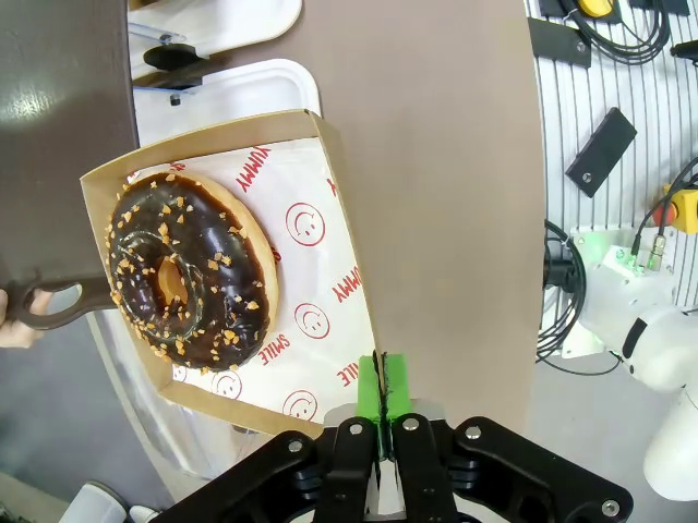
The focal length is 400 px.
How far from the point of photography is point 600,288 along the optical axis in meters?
0.540

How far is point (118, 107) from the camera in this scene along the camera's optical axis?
0.220 m

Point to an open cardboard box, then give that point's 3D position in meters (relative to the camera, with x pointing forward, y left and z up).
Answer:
(348,284), at (0.155, 0.000, -0.007)

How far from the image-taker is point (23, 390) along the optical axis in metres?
1.917

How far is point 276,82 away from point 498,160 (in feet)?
0.871

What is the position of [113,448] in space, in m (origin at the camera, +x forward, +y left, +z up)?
(1.940, 1.428, -1.107)

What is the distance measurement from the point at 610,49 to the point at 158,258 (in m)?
0.658

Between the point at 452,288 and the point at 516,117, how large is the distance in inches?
8.70

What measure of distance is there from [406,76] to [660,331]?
448 millimetres

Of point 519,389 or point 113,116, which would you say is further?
point 519,389

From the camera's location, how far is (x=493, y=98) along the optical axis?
1.304 feet

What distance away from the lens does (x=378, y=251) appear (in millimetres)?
470

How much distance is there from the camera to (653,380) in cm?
38.8

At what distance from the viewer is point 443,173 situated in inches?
17.04

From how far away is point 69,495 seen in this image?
2.332m

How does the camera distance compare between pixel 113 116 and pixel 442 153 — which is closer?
pixel 113 116

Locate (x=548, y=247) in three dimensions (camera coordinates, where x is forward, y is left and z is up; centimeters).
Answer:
(58.0, -32.1, 3.1)
